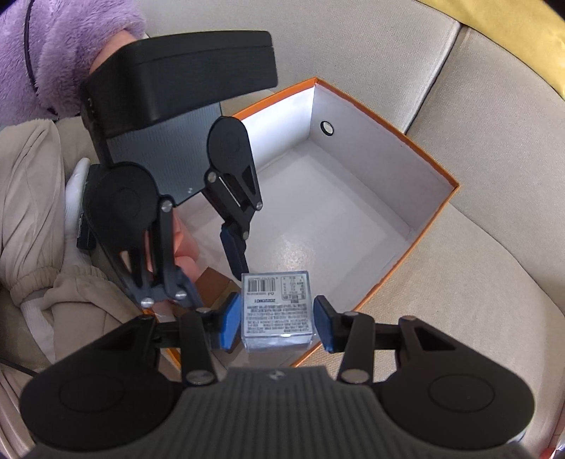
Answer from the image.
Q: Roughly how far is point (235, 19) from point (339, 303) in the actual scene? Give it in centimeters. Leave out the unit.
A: 56.3
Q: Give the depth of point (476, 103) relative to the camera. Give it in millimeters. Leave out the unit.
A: 277
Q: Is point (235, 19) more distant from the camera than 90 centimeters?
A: No
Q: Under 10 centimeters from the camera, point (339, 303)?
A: No
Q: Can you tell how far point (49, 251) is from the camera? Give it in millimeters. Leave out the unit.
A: 300
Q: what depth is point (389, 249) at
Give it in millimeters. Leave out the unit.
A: 296
